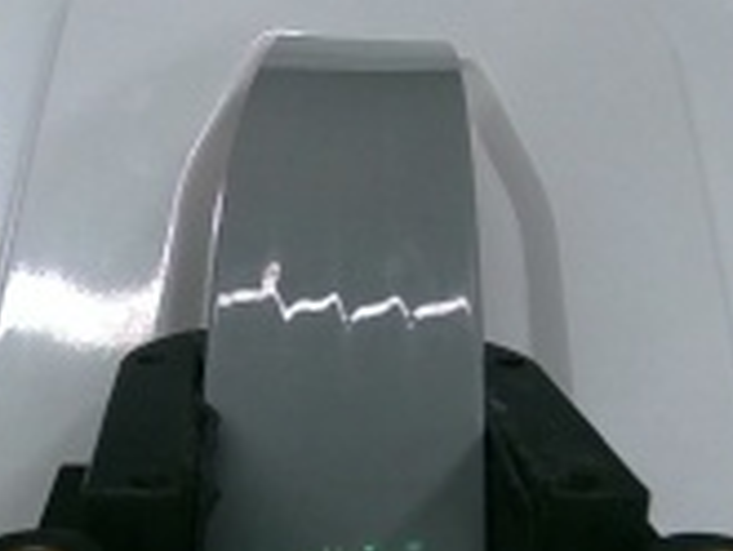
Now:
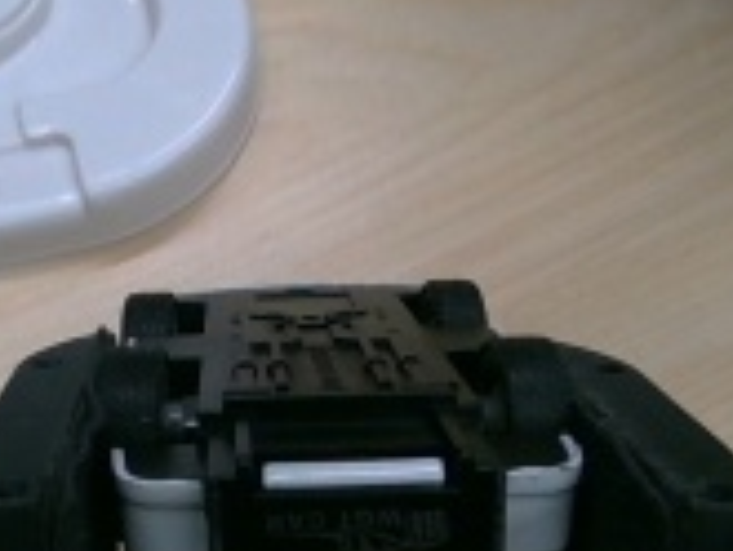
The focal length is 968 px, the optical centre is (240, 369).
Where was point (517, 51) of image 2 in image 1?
out of view
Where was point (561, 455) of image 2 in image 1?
on the gripper
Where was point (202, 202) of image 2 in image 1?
out of view
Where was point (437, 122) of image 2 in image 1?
out of view
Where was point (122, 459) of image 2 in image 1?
on the gripper
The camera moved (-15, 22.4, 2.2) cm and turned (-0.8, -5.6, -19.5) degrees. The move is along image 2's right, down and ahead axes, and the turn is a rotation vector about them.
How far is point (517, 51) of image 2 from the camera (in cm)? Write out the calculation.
Same point in image 1: out of view, so can't triangulate
Depth ≈ 19.3 cm
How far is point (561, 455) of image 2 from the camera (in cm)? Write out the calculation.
Same point in image 1: it moves with the camera, so can't triangulate
Depth ≈ 8.6 cm
